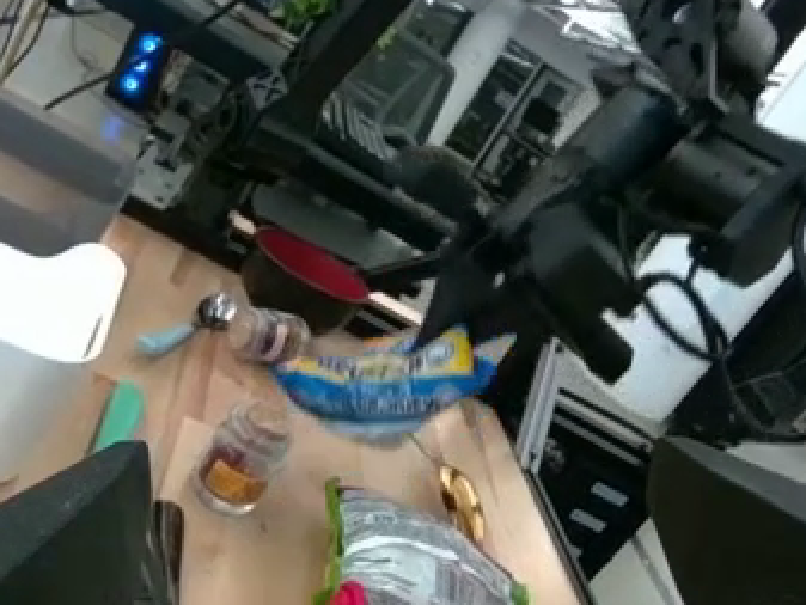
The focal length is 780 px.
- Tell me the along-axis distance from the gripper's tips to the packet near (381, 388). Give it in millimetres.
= 324
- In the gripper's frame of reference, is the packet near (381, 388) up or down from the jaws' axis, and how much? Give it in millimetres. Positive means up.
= -131
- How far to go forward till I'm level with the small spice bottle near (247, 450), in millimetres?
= 278
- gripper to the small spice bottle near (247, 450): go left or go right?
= left
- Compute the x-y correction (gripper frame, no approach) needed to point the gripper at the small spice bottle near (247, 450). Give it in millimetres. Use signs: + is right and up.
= (-57, -148)
